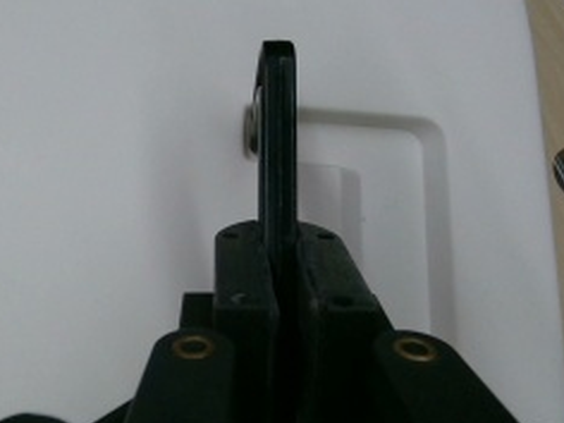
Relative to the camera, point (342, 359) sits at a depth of 3.0 inches.
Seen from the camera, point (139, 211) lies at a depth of 6.0 inches.
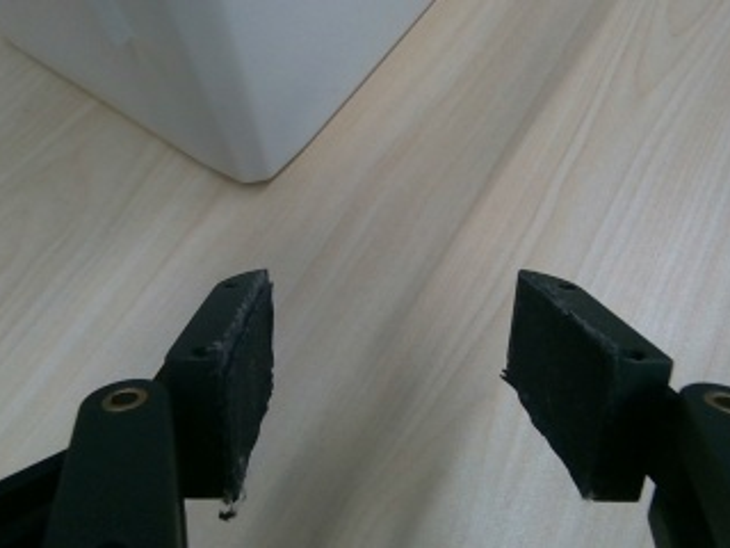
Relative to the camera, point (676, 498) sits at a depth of 2.7 inches.
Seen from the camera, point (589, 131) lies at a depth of 8.0 inches.
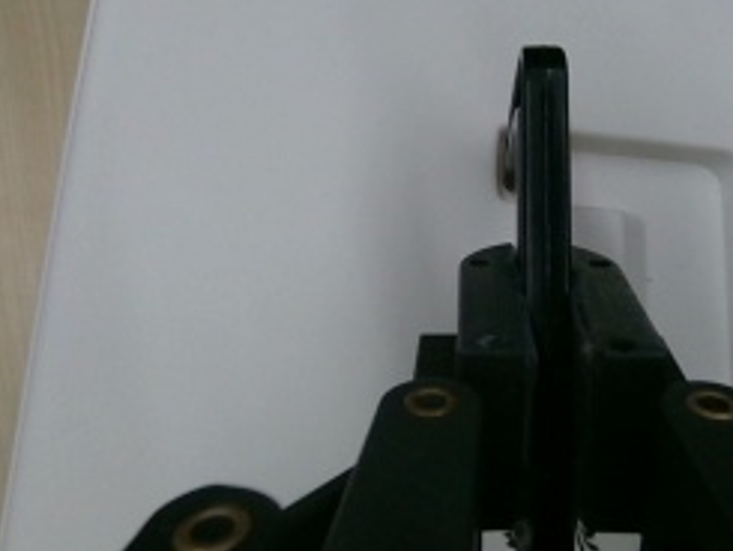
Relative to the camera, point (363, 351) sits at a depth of 4.1 inches.
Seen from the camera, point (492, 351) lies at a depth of 2.9 inches.
